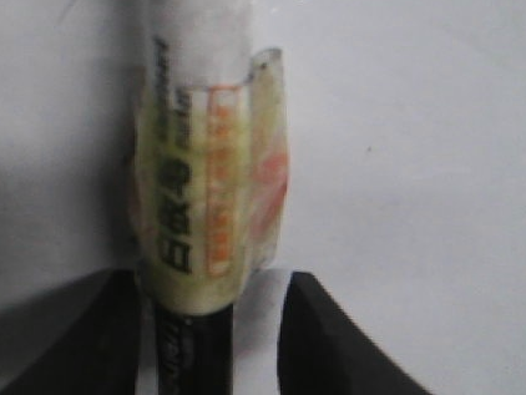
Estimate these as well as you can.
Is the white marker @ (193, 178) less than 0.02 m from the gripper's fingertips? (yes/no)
No.

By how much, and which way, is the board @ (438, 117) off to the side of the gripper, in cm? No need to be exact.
right by 5

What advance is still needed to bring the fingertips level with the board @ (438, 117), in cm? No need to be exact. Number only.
2

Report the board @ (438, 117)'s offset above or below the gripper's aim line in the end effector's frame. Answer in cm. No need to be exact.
up by 3

